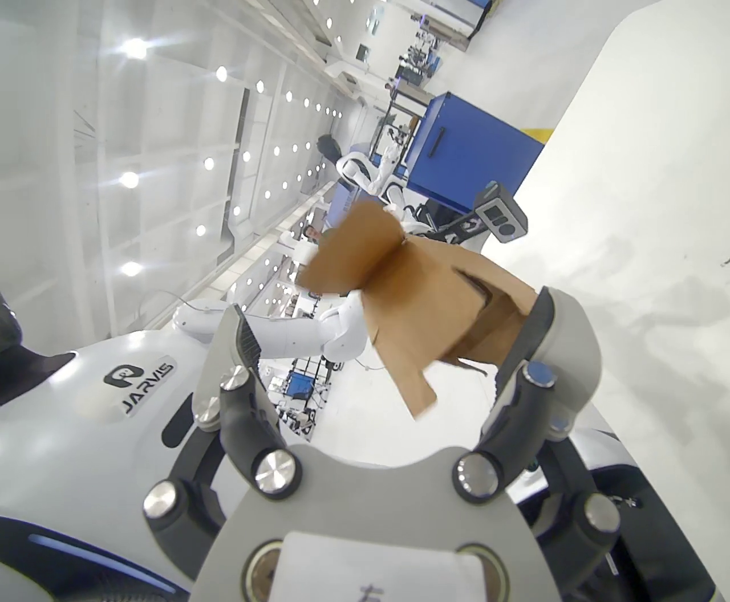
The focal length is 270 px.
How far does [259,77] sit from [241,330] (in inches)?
252.86

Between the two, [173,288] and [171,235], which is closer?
[171,235]

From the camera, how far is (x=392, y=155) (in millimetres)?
2116

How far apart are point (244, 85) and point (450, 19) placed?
3771 mm

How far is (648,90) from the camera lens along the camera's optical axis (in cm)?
41.2

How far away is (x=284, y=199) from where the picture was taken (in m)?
6.78

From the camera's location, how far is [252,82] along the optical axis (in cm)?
470.8

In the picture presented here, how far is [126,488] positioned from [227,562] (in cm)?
28.8

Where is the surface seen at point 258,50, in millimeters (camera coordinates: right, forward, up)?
(-1974, 4474, 4152)

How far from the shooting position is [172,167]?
160.71 inches

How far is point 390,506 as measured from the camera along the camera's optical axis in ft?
0.17

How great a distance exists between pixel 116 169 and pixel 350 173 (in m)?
3.39

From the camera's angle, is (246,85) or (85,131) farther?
(246,85)

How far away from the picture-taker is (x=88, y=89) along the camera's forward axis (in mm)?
2635

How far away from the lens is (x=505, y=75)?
2941 millimetres

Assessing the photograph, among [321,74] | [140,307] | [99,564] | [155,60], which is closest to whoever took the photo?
[99,564]

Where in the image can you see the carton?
[434,297]

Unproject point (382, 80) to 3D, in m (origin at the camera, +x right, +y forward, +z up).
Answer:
(0.220, 5.834, 4.595)
